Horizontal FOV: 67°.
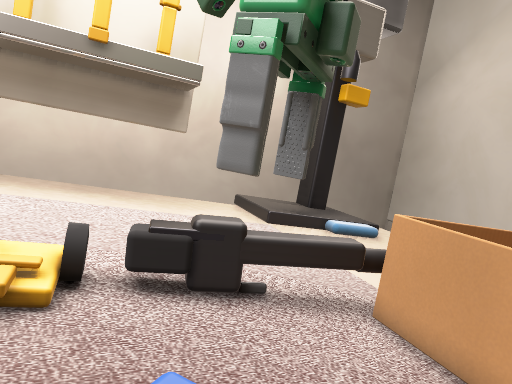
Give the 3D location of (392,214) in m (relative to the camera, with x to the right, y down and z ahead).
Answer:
(0.825, 0.136, 2.358)

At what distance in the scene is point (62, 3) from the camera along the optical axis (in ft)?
4.674

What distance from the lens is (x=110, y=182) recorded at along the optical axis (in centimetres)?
232.4

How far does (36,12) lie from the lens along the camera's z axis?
4.595 ft

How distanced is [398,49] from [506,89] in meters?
1.262

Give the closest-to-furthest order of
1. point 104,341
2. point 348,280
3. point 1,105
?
point 104,341
point 348,280
point 1,105

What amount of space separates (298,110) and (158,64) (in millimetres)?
1131

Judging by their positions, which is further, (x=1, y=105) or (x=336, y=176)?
(x=336, y=176)

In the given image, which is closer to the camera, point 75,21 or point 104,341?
point 104,341

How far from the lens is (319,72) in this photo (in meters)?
0.301

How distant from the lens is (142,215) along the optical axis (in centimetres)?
115.0

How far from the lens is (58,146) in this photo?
7.210 ft

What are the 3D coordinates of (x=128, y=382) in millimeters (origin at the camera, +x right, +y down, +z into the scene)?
(-121, 180, 369)

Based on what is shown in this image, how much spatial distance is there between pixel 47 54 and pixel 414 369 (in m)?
1.413

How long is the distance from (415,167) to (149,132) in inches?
62.16

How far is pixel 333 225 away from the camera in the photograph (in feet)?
4.914

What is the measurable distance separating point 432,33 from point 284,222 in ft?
5.192

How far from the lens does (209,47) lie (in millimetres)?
2410

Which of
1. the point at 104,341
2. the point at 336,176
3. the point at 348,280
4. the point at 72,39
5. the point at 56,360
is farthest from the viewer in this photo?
the point at 336,176

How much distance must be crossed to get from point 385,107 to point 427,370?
268.7 centimetres

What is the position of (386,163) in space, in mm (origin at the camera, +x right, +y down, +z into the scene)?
(1008, -220, 3015)

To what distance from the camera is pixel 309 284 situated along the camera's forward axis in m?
0.779

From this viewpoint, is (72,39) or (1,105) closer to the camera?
(72,39)
